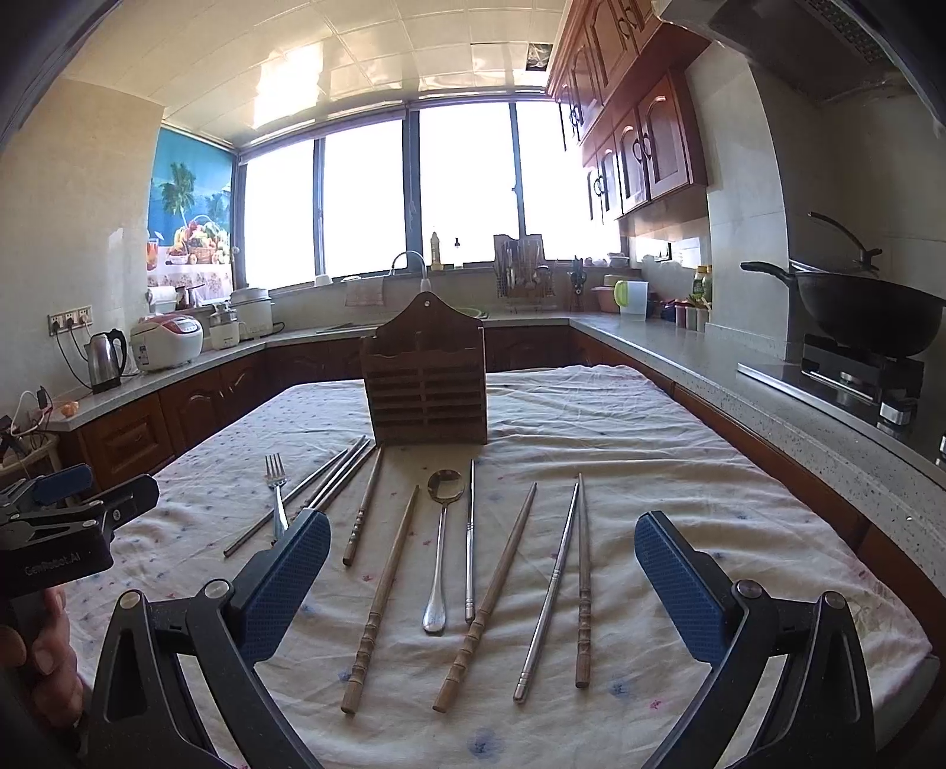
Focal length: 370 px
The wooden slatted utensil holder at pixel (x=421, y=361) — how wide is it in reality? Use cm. About 14.4 cm.
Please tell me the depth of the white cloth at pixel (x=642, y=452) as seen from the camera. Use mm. About 377 mm.
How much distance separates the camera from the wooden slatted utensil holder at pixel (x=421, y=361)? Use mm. About 410 mm.
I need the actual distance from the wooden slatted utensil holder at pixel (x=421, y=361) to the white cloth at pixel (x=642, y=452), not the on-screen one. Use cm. About 26.9 cm.
